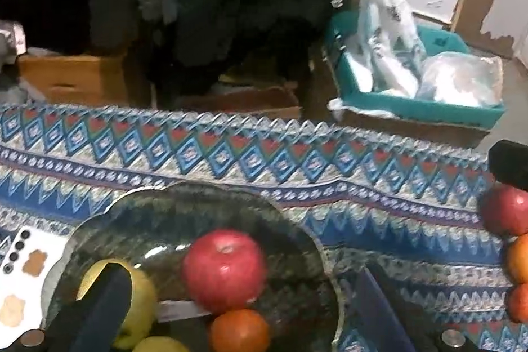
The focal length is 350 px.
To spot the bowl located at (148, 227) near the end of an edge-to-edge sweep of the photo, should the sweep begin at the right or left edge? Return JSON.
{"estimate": "right"}
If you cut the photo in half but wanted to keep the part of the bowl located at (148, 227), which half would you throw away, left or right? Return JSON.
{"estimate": "right"}
